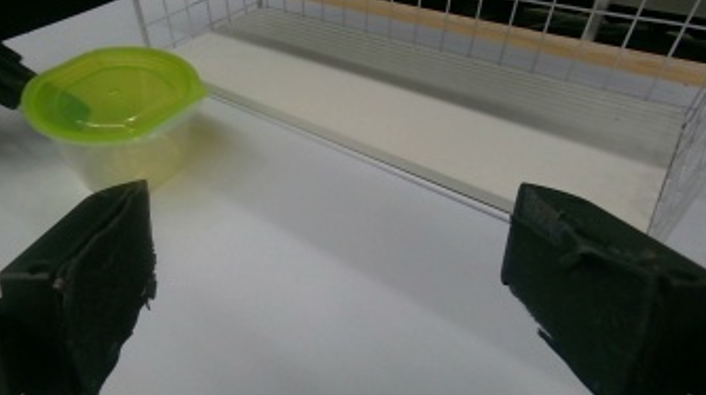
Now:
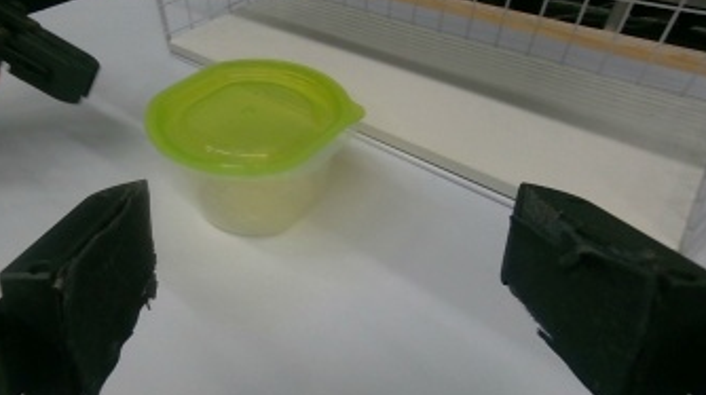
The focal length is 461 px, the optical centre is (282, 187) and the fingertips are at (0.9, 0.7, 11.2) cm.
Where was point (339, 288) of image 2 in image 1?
[320, 290]
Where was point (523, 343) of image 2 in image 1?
[507, 343]
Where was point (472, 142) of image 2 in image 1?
[445, 150]
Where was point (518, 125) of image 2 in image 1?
[490, 132]
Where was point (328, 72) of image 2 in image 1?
[306, 86]
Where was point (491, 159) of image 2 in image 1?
[463, 166]
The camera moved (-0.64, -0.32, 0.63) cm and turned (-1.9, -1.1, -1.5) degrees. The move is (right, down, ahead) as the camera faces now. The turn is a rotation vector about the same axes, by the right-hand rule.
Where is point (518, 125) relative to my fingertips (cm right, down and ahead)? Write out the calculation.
In image 1: (490, 132)
Lens distortion: small
Without the rotation = (490, 132) rotated by (1.9, 1.1, 1.5) degrees = (503, 122)
Parallax in x = 503 − 518 = -15 px
Pixels from centre = 503 − 282 = 221 px
Depth = (focal length × move right − pixels from centre × move ahead) / parallax = (461 × (-0.64) − 221 × 0.63) / (-15) = (-295.04 − 139.23) / (-15) = -434.27 / (-15) = 29.0 cm
Right of the camera = (x − centre x) × depth / focal length = (518 − 282) × 29.0 / 461 = 14.8 cm
Down from the camera = (y − centre y) × depth / focal length = (125 − 187) × 29.0 / 461 = -3.9 cm
Offset = (right, down, depth) − fingertips = (14.8, -3.9, 29.0) − (0.9, 0.7, 11.2) = (13.9, -4.6, 17.8) cm
Between the fingers? no
